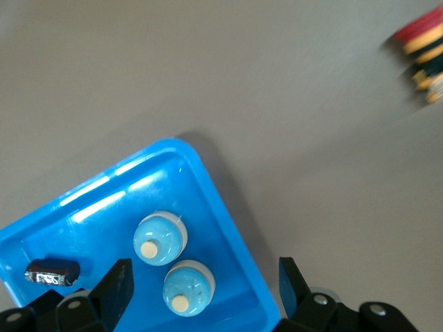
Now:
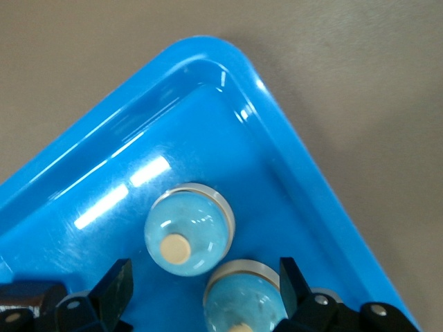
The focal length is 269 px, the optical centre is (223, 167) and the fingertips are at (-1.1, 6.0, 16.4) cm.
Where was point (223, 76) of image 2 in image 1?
[184, 160]
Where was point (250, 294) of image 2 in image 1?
[189, 280]
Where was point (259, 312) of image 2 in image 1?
[192, 290]
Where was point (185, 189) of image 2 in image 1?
[159, 215]
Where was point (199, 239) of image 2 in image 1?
[164, 245]
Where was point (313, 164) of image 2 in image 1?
[226, 213]
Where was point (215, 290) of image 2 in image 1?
[171, 276]
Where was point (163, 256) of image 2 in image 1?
[142, 253]
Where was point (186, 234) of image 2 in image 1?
[156, 242]
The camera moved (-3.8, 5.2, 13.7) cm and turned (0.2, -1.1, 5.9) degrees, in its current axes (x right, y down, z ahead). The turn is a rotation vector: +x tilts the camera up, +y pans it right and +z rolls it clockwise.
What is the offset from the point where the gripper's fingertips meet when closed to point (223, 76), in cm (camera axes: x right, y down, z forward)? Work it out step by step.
In image 1: (184, 160)
Lens distortion: small
With the camera's turn undone = (184, 160) rotated by (-0.2, 1.1, -5.9) degrees = (189, 165)
Disparity in y = 165 - 76 = 89 px
Pixels from centre = 165 - 167 = -2 px
Depth = (focal length · move down - pixels from centre · move ahead) / disparity = (269 · 5.2 - (-2) · 13.7) / 89 = (1398.8 - (-27.4)) / 89 = 1426.2 / 89 = 16.0 cm
Right of the camera = (x - centre x) · depth / focal length = (223 - 223) · 16.0 / 269 = 0.0 cm
Down from the camera = (y - centre y) · depth / focal length = (76 - 167) · 16.0 / 269 = -5.4 cm
Offset = (right, down, depth) - fingertips = (0.0, -5.4, 16.0) - (-1.1, 6.0, 16.4) = (1.1, -11.4, -0.4) cm
Would the fingertips close on that exact spot? no
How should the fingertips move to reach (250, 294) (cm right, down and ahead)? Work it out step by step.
In image 1: (189, 280)
Lens distortion: small
With the camera's turn undone = (189, 280) rotated by (-0.2, 1.1, -5.9) degrees = (206, 284)
Disparity in x = 206 - 250 = -44 px
Pixels from centre = 206 - 223 = -17 px
Depth = (focal length · move right - pixels from centre · move ahead) / disparity = (269 · (-3.8) - (-17) · 13.7) / (-44) = (-1022.2 - (-232.9)) / (-44) = -789.3 / (-44) = 17.9 cm
Right of the camera = (x - centre x) · depth / focal length = (250 - 223) · 17.9 / 269 = 1.8 cm
Down from the camera = (y - centre y) · depth / focal length = (294 - 167) · 17.9 / 269 = 8.5 cm
Offset = (right, down, depth) - fingertips = (1.8, 8.5, 17.9) - (-1.1, 6.0, 16.4) = (2.9, 2.5, 1.5) cm
Would the fingertips close on that exact spot? no
